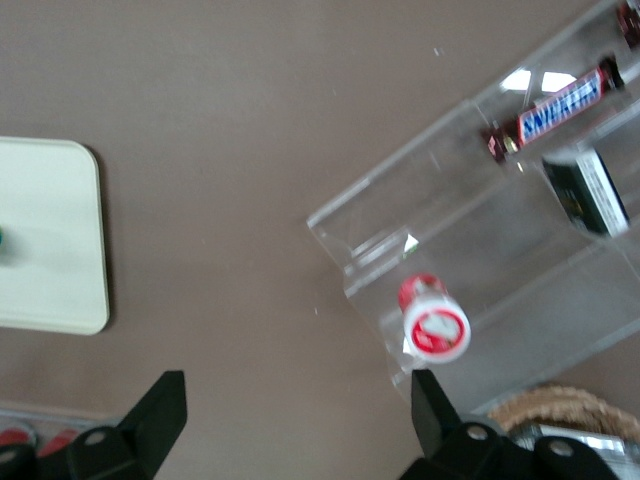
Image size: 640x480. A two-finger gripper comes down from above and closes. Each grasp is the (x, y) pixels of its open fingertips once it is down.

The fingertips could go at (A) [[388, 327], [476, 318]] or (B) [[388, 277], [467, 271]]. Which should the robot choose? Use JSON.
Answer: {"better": "A", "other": "slips"}

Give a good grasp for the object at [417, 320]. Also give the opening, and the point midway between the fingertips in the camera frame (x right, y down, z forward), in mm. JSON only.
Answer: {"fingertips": [[393, 333], [471, 304]], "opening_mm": 75, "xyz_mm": [99, 73, 356]}

